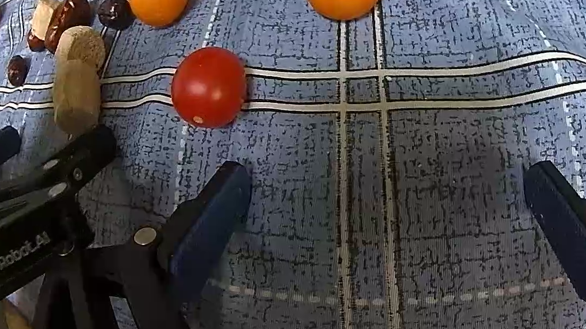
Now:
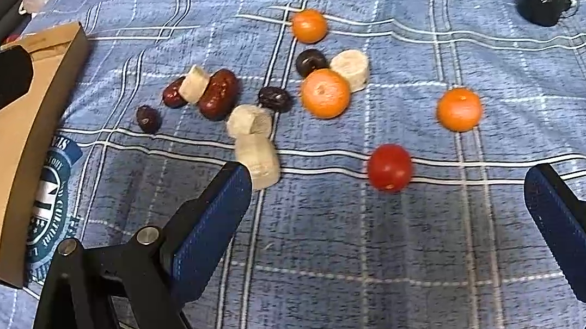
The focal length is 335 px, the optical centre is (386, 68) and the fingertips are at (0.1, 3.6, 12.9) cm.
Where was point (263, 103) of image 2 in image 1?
[101, 20]
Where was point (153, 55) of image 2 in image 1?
out of view
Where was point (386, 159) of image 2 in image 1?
[197, 72]
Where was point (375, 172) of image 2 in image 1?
[179, 94]
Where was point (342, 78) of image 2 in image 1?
out of view
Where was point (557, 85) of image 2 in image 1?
out of view
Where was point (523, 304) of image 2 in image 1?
out of view
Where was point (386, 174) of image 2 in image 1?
[196, 97]
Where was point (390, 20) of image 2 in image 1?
out of view
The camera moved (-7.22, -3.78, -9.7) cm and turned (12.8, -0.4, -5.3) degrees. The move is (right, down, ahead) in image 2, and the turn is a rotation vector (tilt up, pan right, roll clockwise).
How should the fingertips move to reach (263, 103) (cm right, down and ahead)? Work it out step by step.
In image 1: (101, 20)
Lens distortion: too large to triangulate
Estimated depth: about 24.7 cm
Right of the camera: about -9.5 cm
Down from the camera: about 2.7 cm
From the fingertips = (right, down, depth) - fingertips = (-9.5, 2.7, 24.7) - (0.1, 3.6, 12.9) = (-9.6, -0.9, 11.8) cm
Would the fingertips close on that exact spot? no
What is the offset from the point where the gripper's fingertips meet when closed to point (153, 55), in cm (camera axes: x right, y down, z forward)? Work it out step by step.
In image 1: out of view, so can't triangulate
Estimated depth: about 26.8 cm
Right of the camera: about -22.6 cm
Down from the camera: about -1.2 cm
From the fingertips = (right, down, depth) - fingertips = (-22.6, -1.2, 26.8) - (0.1, 3.6, 12.9) = (-22.7, -4.8, 13.9) cm
Would the fingertips close on that exact spot? no
